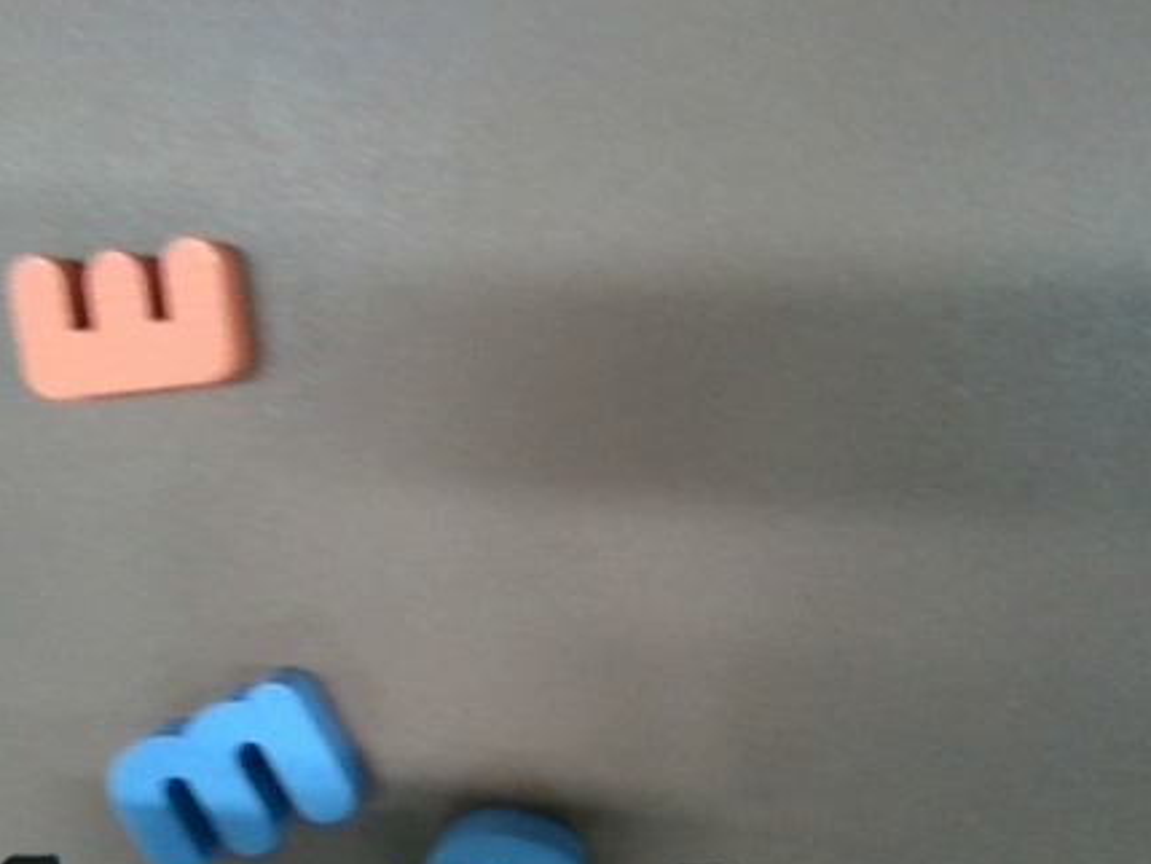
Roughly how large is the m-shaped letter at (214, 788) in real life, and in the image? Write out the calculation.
Physical size: about 3.8 cm
Opposite edges: (126, 829), (344, 730)
Apparent size = sqrt((344 - 126)^2 + (829 - 730)^2) = 239 px
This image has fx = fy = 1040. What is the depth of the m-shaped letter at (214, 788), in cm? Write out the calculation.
Depth = focal length * physical size / apparent size = 1040 * 3.8 / 239 = 16.5 cm
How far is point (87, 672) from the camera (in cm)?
16.7
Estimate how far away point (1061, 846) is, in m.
0.151
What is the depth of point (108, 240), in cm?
15.2
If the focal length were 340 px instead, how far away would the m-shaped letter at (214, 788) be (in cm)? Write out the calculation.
Depth = focal length * physical size / apparent size = 340 * 3.8 / 239 = 5.4 cm
